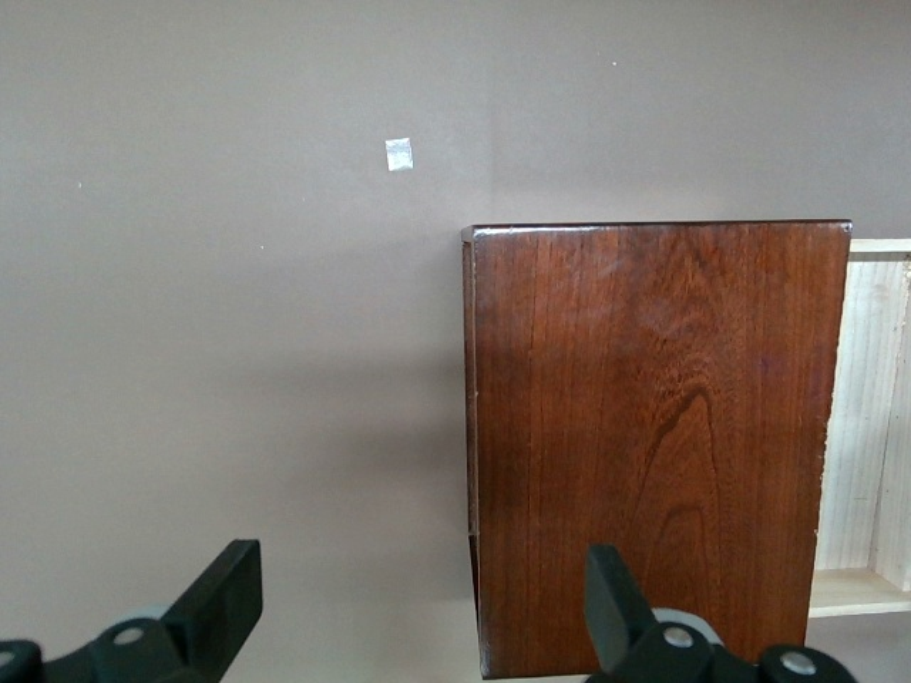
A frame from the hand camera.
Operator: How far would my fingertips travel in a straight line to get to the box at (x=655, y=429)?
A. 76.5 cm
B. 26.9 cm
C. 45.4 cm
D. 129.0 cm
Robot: B. 26.9 cm
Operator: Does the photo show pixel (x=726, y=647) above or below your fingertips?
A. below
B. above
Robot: A. below
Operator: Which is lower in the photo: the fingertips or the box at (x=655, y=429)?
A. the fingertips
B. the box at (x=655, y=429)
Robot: A. the fingertips
